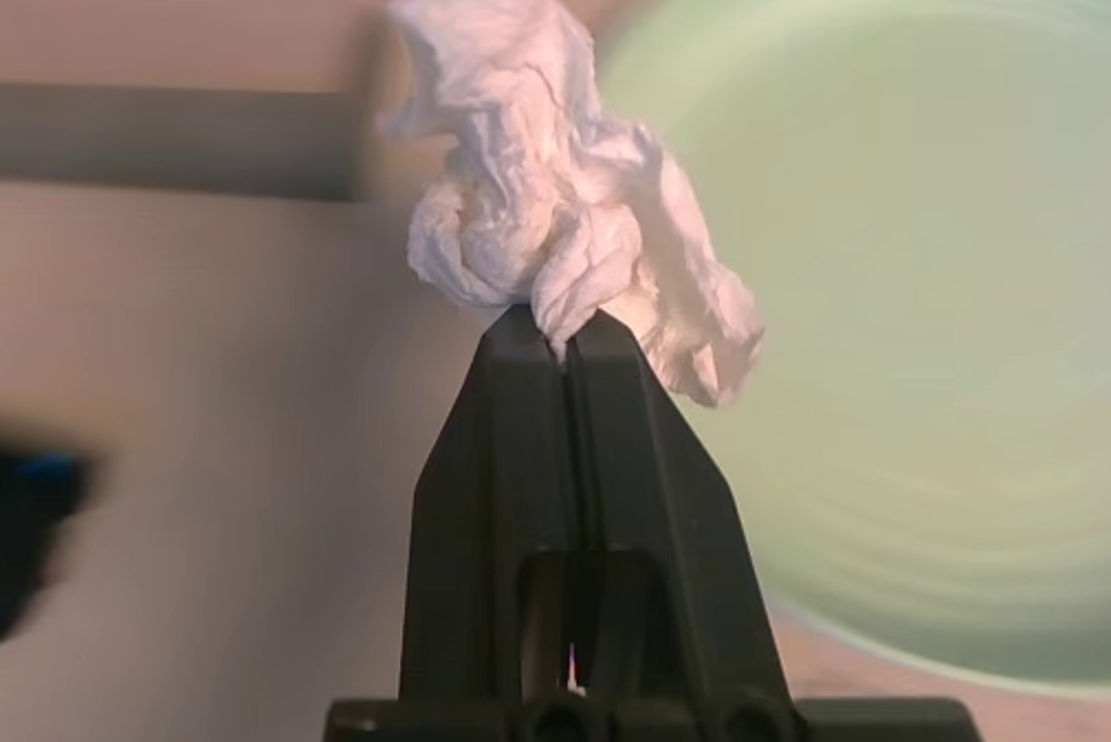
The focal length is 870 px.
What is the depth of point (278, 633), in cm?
21.6
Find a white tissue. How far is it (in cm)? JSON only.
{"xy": [562, 208], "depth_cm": 12.0}
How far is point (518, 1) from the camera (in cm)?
12.5
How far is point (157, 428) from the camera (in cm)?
24.0
